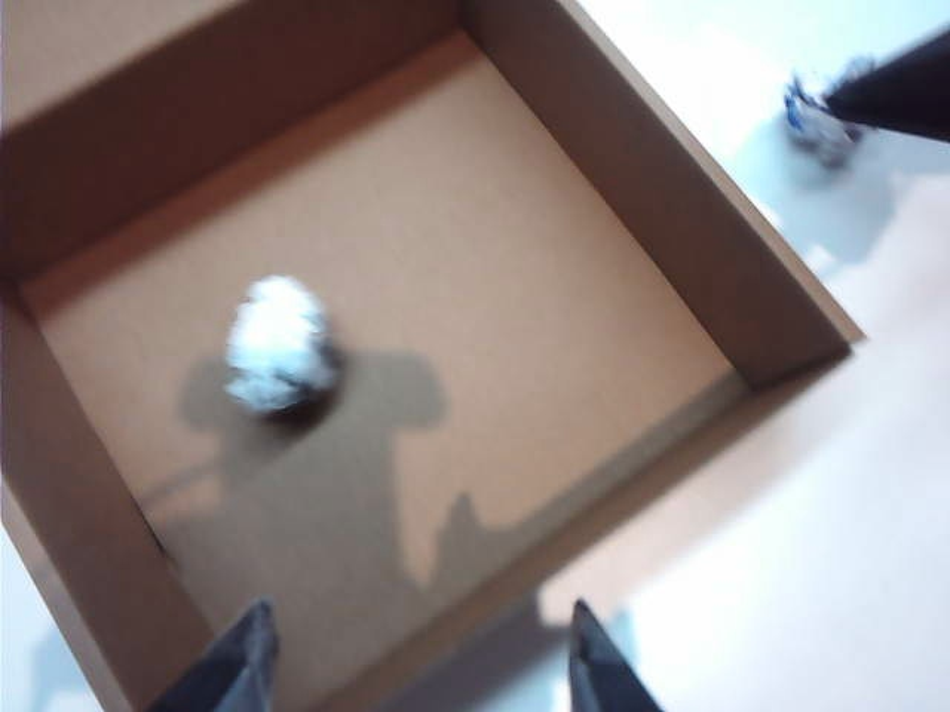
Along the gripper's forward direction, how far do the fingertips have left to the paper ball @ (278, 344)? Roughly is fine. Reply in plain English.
Close to 12 cm.
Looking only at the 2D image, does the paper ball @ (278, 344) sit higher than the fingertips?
Yes.
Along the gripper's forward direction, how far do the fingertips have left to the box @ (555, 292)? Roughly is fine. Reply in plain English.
Close to 16 cm.
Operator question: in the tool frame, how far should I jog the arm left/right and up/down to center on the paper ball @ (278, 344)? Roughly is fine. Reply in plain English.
Shift 6 cm left and 2 cm down.
